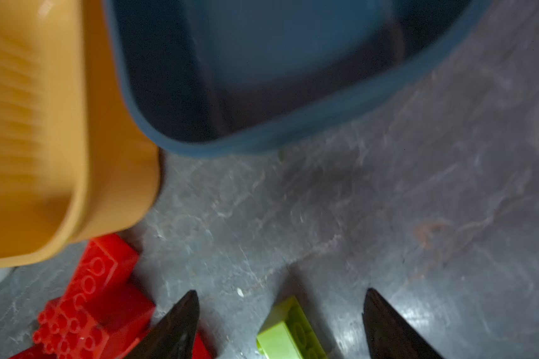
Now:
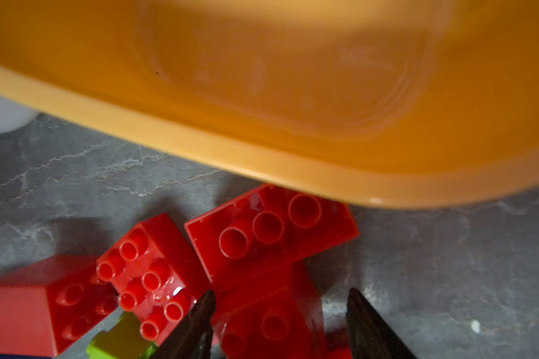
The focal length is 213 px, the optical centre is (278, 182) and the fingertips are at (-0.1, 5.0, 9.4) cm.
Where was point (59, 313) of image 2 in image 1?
out of view
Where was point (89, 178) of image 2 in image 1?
[42, 290]
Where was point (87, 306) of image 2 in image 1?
out of view
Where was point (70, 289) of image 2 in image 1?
[24, 357]
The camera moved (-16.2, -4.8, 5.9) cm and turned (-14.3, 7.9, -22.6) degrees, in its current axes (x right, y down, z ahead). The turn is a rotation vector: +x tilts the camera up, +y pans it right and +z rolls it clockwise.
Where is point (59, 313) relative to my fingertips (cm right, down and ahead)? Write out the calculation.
Match in image 1: out of view, so can't triangulate
Estimated depth ~ 9.7 cm
Right of the camera ~ -10.0 cm
Down from the camera ~ 5.6 cm
Offset = (right, down, depth) - fingertips = (-10.0, 5.6, 9.7) - (-0.1, 5.0, 9.4) = (-9.9, 0.6, 0.3) cm
Between the fingers? no
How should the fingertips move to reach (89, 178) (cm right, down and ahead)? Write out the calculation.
Match in image 1: (42, 290)
Lens distortion: small
Without the rotation = (42, 290) rotated by (14.3, -7.9, 22.6) degrees = (-41, 129)
Disparity in x = -41 - 89 = -130 px
Pixels from centre = -41 - 278 = -319 px
Depth = (focal length * move right - pixels from centre * move ahead) / disparity = (213 * (-16.2) - (-319) * 5.9) / (-130) = (-3450.6 - (-1882.1)) / (-130) = -1568.5 / (-130) = 12.1 cm
Right of the camera = (x - centre x) * depth / focal length = (89 - 278) * 12.1 / 213 = -10.7 cm
Down from the camera = (y - centre y) * depth / focal length = (178 - 182) * 12.1 / 213 = -0.2 cm
Offset = (right, down, depth) - fingertips = (-10.7, -0.2, 12.1) - (-0.1, 5.0, 9.4) = (-10.6, -5.2, 2.7) cm
Between the fingers? no
